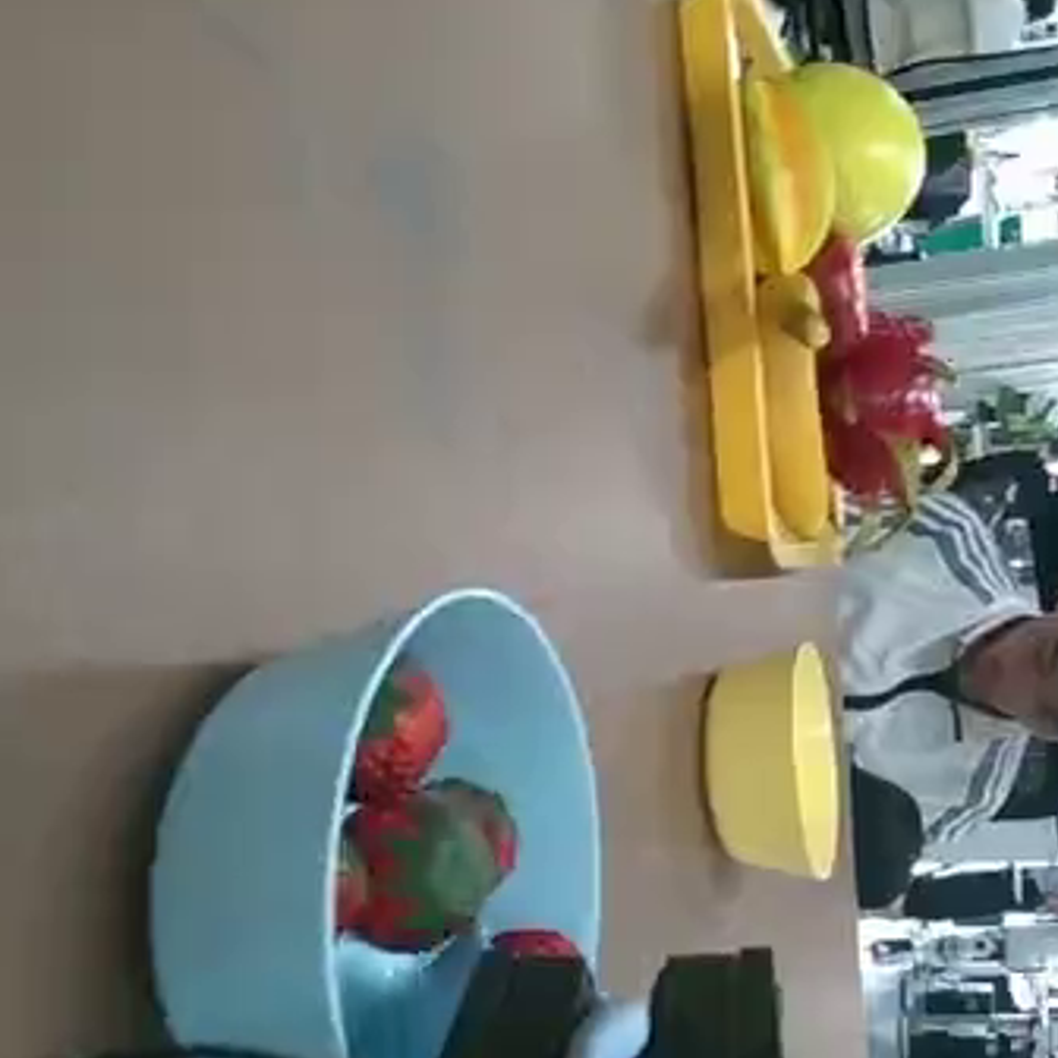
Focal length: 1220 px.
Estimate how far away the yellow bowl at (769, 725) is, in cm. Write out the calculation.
Actual size: about 10.1 cm
Opposite edges: (766, 658), (776, 869)
Apparent size = sqrt((776 - 766)^2 + (869 - 658)^2) = 211 px
Depth = focal length * actual size / apparent size = 1220 * 10.1 / 211 = 58.4 cm
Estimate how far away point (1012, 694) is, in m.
1.385
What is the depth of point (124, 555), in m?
0.220
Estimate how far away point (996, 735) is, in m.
1.477
